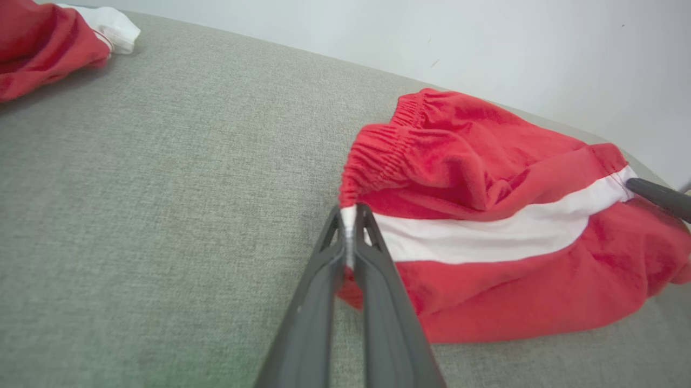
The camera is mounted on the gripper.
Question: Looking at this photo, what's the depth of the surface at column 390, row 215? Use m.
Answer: Roughly 0.14 metres.

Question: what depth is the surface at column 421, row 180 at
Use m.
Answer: Roughly 0.15 metres.

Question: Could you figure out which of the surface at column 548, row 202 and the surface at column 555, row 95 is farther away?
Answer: The surface at column 555, row 95.

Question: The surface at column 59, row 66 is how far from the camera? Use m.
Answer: Roughly 0.15 metres.

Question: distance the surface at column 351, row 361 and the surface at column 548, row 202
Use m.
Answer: Roughly 0.18 metres.

